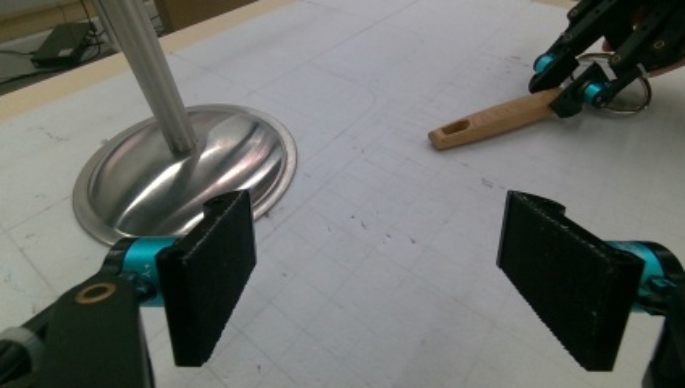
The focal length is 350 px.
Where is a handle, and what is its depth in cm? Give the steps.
Pixel: (527, 109)
Endpoints: (492, 107), (501, 133)
Apparent span = √((501 - 492)² + (133 - 107)²) = 28 px
Actual span ≈ 2.1 cm
Depth = focal length × actual span / apparent span = 350 × 2.1 / 28 = 26.2 cm
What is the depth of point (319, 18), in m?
0.438
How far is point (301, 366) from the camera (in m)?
0.159
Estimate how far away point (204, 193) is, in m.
0.225
